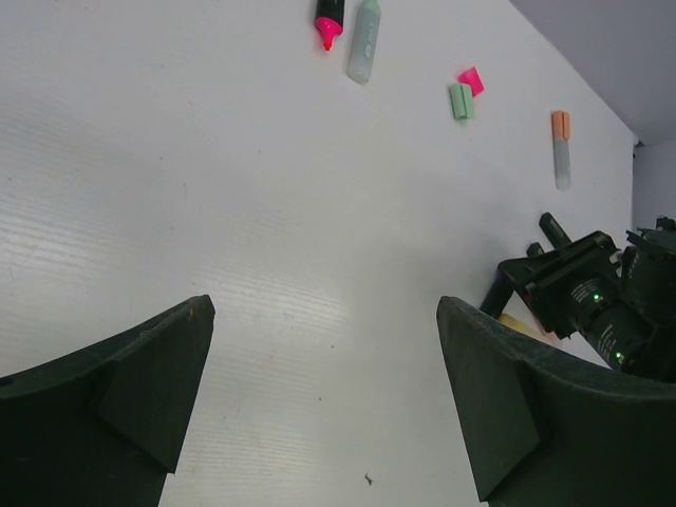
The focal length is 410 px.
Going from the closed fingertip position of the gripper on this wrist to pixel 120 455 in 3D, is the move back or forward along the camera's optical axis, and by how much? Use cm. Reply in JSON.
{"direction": "back", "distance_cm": 5.9}

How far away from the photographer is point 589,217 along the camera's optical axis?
2.151 feet

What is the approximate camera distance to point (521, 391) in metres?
0.083

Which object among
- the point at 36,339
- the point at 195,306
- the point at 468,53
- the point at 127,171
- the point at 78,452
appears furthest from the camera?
the point at 468,53

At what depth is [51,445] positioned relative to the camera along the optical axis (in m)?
0.068

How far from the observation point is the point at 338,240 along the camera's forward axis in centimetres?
37.1

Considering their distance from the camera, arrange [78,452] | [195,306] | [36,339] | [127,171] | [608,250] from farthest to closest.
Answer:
[608,250] → [127,171] → [36,339] → [195,306] → [78,452]

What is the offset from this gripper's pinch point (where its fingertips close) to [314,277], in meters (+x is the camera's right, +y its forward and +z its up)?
(-0.017, 0.205, 0.001)

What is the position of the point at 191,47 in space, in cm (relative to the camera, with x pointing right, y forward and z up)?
(-11.3, 31.0, 16.1)

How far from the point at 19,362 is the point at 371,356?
0.260 metres

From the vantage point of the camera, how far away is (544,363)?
0.274 feet

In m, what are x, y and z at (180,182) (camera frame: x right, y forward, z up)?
(-0.116, 0.297, 0.056)

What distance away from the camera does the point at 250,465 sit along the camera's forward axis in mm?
307

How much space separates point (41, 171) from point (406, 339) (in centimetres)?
32.1

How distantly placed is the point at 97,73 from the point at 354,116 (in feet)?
0.702

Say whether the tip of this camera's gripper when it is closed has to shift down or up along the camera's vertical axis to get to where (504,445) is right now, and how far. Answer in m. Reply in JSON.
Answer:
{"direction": "down", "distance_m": 0.026}

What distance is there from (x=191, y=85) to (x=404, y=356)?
30.0 centimetres

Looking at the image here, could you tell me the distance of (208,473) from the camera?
0.289 m

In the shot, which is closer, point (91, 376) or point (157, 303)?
point (91, 376)

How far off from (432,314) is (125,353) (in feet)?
1.214

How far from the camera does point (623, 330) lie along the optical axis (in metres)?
0.332

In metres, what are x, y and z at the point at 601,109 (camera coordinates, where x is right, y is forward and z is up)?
(0.458, 0.718, 0.264)

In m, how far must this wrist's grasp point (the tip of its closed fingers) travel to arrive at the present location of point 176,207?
0.190

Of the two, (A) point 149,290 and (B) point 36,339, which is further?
(A) point 149,290

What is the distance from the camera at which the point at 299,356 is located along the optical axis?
33.9 cm

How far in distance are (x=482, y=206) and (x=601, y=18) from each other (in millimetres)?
351

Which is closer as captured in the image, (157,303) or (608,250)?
(157,303)
